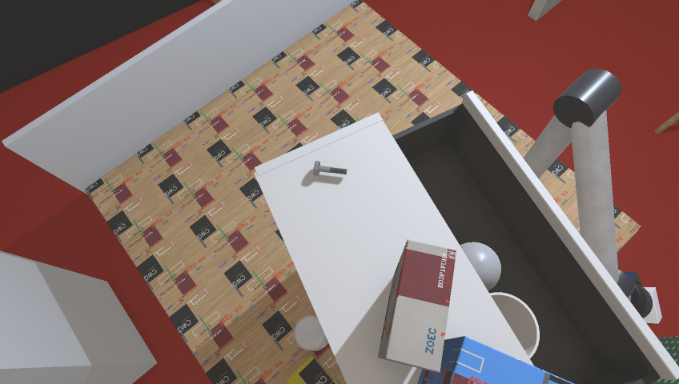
the can @ column 310, row 334 → the bolt @ column 327, row 169 length: 51.1 cm
depth reading for the bolt @ column 327, row 169: 52.0 cm
real distance the spot at column 290, row 286 to the box @ column 311, row 374: 21.9 cm
camera depth of the box @ column 311, row 374: 94.1 cm
the spot at column 317, row 340 z distance from camera: 89.0 cm
